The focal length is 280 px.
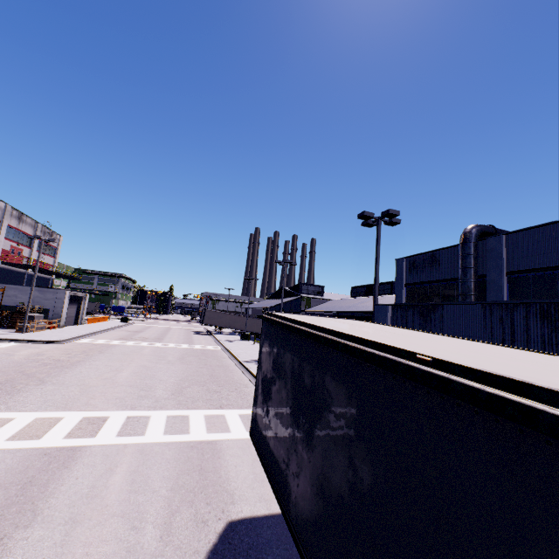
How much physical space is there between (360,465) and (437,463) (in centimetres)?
96

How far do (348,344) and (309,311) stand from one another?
41.7m

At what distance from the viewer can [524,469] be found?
1.44 meters

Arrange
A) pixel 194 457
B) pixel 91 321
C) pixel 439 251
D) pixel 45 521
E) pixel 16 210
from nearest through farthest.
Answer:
pixel 45 521 < pixel 194 457 < pixel 439 251 < pixel 16 210 < pixel 91 321

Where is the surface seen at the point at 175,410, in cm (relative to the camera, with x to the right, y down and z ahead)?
(-424, 539, 1145)

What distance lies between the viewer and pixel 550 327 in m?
7.57

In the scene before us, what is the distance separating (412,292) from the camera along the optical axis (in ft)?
75.9

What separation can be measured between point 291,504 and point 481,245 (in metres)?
19.7

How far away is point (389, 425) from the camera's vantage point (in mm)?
2359

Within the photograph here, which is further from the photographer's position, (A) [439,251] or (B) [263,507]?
(A) [439,251]

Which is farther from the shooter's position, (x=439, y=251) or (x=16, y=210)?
(x=16, y=210)

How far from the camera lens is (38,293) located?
116 ft

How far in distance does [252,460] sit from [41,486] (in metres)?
4.93

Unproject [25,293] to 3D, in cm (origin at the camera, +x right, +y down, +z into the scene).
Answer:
(-3175, 180, 3497)

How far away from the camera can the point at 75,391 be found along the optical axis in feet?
41.6

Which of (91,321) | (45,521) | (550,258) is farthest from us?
(91,321)

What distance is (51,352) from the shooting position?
69.5 feet

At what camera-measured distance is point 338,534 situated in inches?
112

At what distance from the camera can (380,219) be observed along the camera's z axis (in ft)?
50.5

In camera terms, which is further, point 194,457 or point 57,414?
point 57,414

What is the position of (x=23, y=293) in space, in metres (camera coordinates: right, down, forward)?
(-31.99, 1.69, 34.88)

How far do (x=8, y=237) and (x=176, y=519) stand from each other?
46.9 m

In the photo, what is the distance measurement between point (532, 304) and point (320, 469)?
842 centimetres
